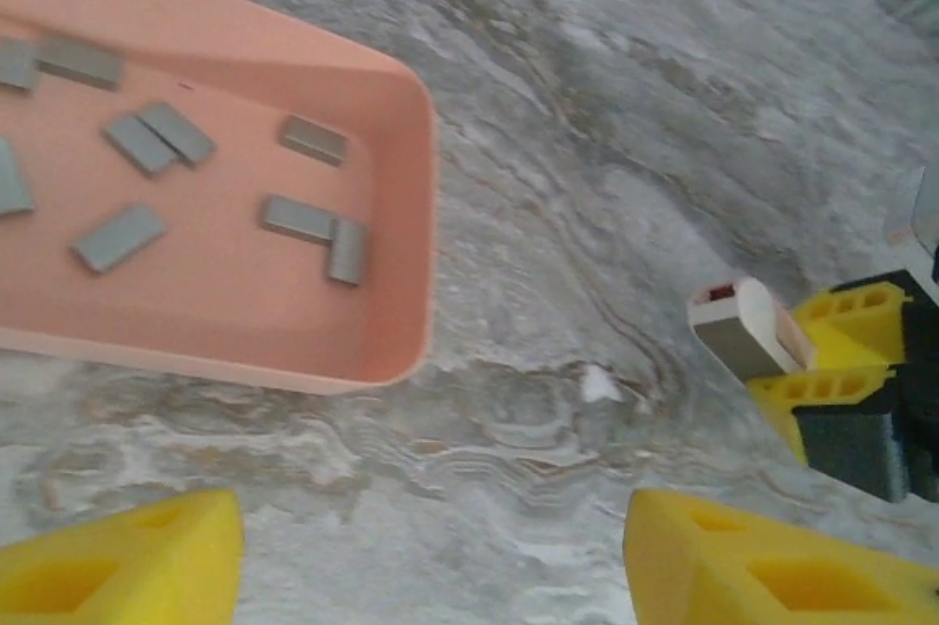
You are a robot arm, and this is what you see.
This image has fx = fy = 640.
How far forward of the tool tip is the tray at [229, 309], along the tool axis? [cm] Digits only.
13.2
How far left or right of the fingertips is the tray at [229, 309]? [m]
left 0.072
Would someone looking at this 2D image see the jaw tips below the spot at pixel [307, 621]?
no
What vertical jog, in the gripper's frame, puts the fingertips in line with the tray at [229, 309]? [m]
down 0.034
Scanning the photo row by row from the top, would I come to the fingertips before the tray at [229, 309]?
no
